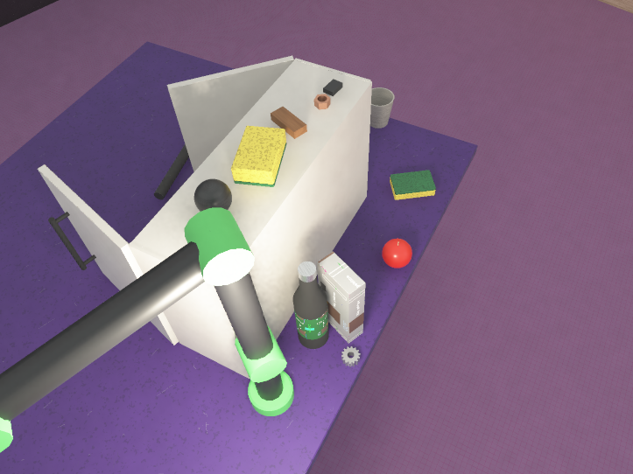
The image puts the nut at <322, 101> at a depth of 991 mm.
The distance from the camera to the block at <288, 122> is 958 mm.
From the look of it, the sponge at <259, 156> is 885 mm from the camera.
Looking through the camera, pixel <363, 182> is about 1232 mm away.
The depth of the ball at <213, 195> is 815 mm.
